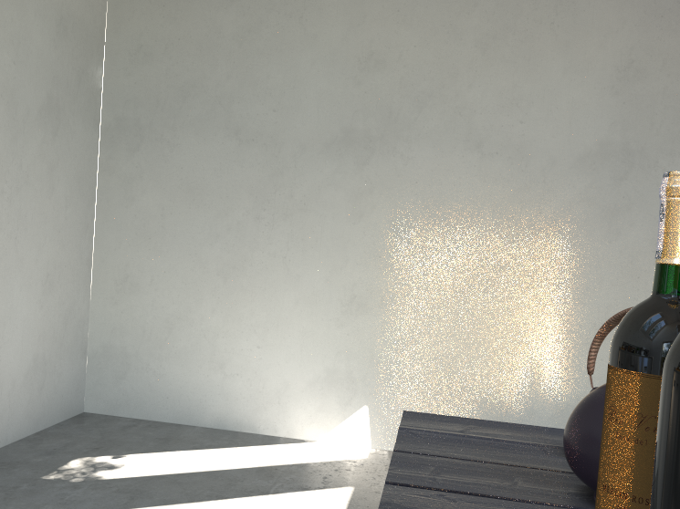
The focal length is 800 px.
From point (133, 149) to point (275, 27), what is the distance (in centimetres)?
104

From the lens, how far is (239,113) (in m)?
4.39

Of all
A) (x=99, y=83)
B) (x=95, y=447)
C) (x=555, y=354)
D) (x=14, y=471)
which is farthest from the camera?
(x=99, y=83)

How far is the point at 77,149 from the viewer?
13.8ft

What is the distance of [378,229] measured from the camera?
4294 millimetres

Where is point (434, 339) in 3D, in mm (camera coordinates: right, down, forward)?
(492, 453, 4253)

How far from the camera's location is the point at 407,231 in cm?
427

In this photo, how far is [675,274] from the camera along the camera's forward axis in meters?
0.66

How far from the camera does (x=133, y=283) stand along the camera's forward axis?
14.7 feet

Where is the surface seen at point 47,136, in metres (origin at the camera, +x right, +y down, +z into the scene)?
(-1.45, -0.59, 3.90)

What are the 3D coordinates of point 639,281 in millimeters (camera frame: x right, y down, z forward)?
(1497, 139, 4126)

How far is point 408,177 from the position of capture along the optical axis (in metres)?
4.27

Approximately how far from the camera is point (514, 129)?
4206mm

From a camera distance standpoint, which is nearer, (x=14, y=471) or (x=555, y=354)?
(x=14, y=471)

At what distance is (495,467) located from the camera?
103 centimetres

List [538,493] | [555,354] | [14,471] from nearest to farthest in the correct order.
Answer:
[538,493], [14,471], [555,354]

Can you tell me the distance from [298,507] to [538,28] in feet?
8.78

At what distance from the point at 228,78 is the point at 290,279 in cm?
115

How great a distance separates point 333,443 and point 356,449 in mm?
144

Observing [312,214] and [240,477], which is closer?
[240,477]

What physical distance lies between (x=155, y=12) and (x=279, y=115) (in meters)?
0.92

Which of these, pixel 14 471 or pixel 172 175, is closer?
pixel 14 471

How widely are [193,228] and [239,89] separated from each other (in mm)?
807
